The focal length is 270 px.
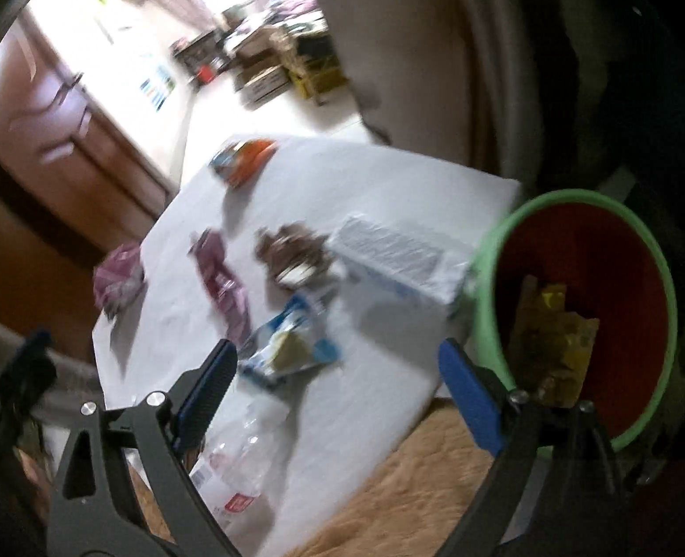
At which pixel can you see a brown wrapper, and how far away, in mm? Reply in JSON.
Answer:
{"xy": [291, 255], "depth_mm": 226}

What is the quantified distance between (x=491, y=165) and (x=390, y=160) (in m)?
0.14

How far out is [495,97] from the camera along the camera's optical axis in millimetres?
209

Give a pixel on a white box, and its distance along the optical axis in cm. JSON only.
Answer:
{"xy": [397, 260], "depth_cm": 19.0}

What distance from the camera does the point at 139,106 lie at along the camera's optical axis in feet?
3.93

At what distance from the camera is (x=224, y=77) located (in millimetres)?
2633

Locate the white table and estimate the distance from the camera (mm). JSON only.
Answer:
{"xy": [384, 176], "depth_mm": 299}

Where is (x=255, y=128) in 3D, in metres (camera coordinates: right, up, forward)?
(-0.536, 0.927, 1.436)

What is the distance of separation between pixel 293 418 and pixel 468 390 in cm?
17.4

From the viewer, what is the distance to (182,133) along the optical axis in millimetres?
1838

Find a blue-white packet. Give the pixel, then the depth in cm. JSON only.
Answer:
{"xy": [291, 348], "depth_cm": 21.1}

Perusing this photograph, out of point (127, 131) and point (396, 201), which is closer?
point (396, 201)

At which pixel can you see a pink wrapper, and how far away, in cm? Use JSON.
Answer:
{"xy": [219, 273], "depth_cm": 26.6}

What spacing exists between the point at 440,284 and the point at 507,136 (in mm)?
220

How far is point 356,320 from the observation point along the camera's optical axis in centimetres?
23.4

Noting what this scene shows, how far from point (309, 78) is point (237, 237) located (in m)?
1.33

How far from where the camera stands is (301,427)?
0.21m

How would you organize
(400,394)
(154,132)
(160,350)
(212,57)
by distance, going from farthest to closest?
1. (212,57)
2. (154,132)
3. (160,350)
4. (400,394)

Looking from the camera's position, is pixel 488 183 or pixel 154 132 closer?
pixel 488 183

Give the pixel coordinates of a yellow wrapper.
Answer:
(555, 326)

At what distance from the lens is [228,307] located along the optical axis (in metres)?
0.25

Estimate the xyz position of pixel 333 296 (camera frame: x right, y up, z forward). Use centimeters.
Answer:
(-0.9, -1.7, 25.2)

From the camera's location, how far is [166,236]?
393 millimetres
